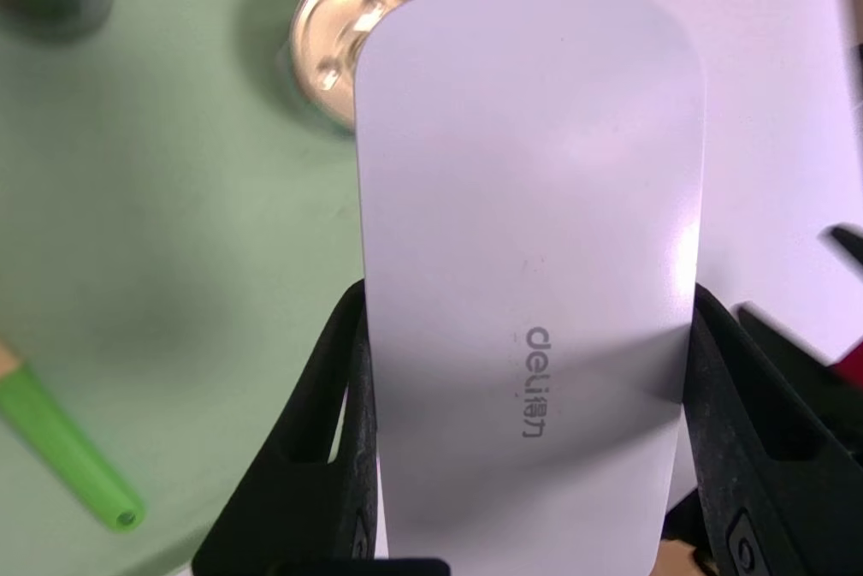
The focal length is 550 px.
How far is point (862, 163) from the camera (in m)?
0.52
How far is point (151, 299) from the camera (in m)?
0.23
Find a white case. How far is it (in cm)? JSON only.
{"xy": [526, 258], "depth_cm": 9.6}
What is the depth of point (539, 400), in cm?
10.4
